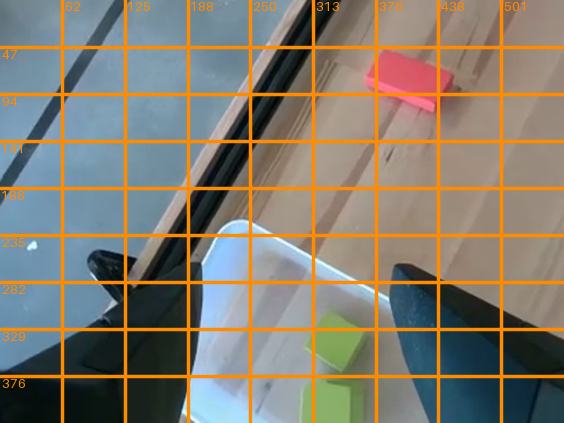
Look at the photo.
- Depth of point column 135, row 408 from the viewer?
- about 62 millimetres
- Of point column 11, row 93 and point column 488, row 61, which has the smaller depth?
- point column 488, row 61
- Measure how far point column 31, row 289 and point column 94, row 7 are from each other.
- about 1137 millimetres
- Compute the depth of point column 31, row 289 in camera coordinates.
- about 1491 millimetres
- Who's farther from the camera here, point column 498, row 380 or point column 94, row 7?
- point column 94, row 7
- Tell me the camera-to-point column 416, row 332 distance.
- about 94 millimetres
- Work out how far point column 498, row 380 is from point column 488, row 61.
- about 343 millimetres
